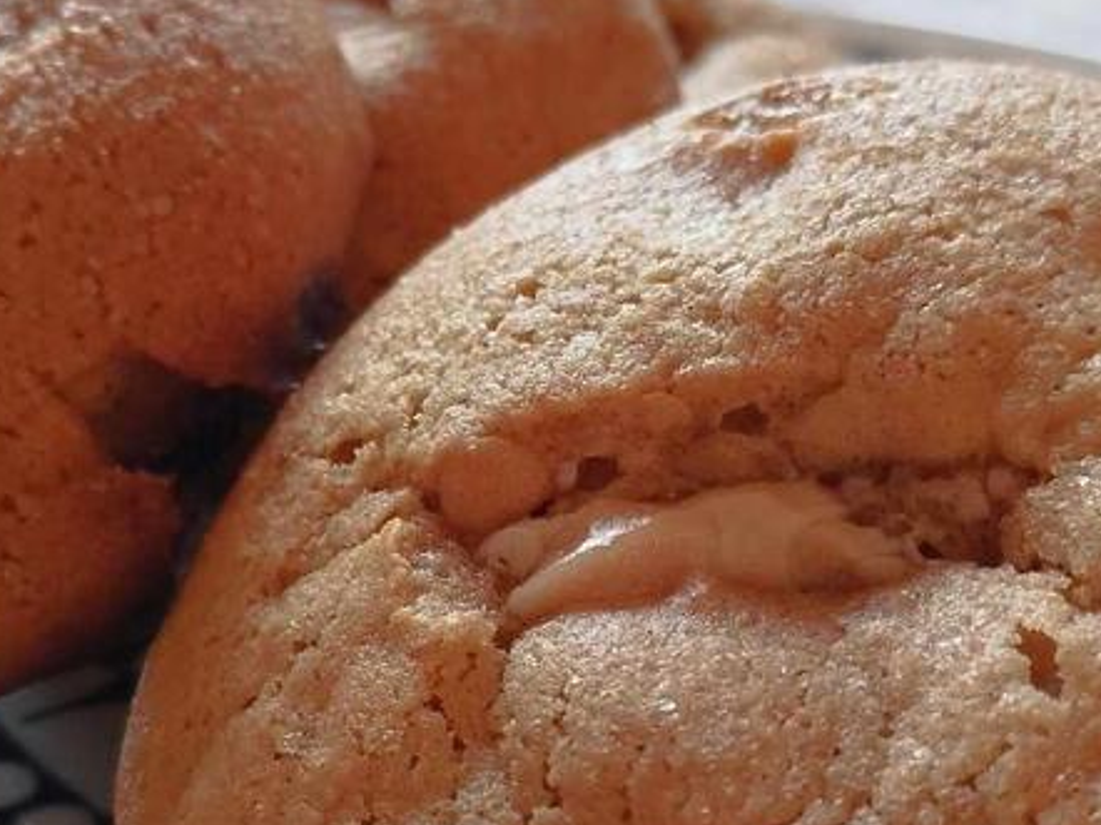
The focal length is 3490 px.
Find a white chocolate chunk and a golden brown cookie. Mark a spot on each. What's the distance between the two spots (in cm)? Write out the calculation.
White chocolate chunk: pixel (691, 547), depth ~ 17.2 cm
Golden brown cookie: pixel (793, 734), depth ~ 16.3 cm
Offset in the image plane ~ 1.0 cm
Depth offset = 17.2 - 16.3 = 0.9 cm
Distance = sqrt(offset in the image plane**2 + depth offset**2) = sqrt(1.0**2 + 0.9**2) = 1.3 cm
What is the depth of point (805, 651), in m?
0.17
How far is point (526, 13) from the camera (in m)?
0.22
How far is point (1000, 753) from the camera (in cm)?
15.9
